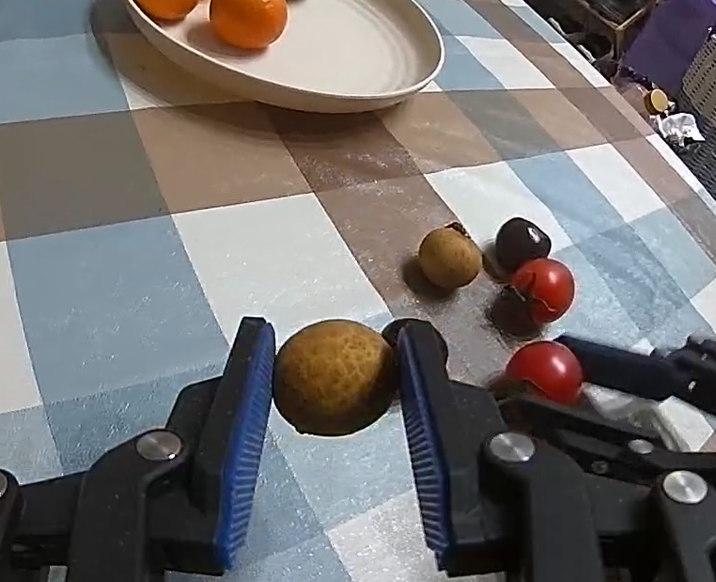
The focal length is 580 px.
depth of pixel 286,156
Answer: 30.5 centimeters
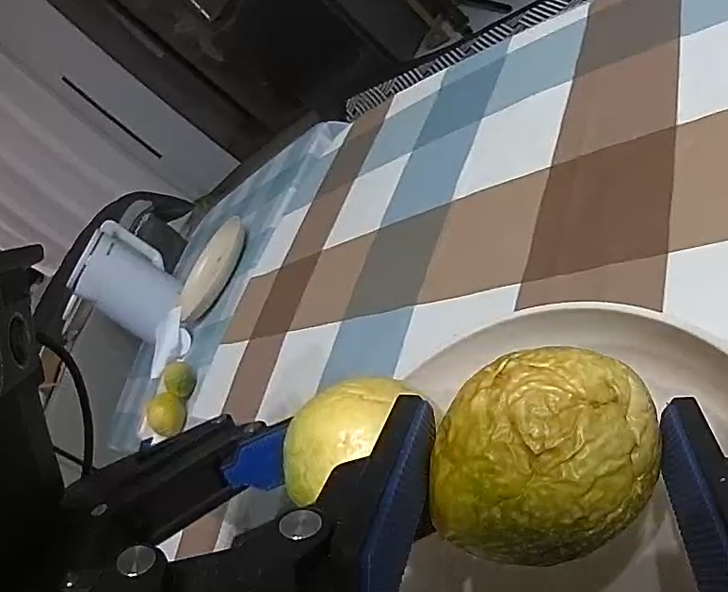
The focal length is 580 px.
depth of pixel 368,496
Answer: 9.0 centimeters
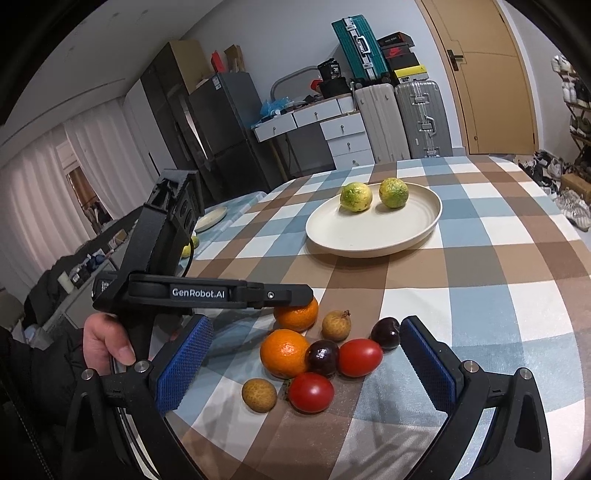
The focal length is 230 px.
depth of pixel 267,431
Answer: 13.8 centimeters
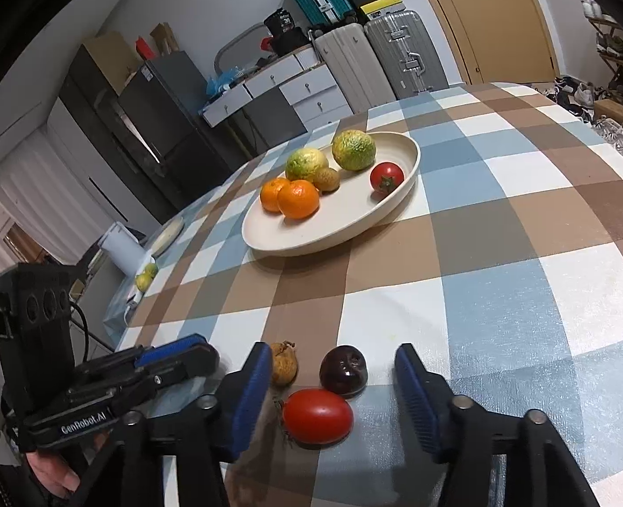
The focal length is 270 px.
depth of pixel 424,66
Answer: 143.9 centimeters
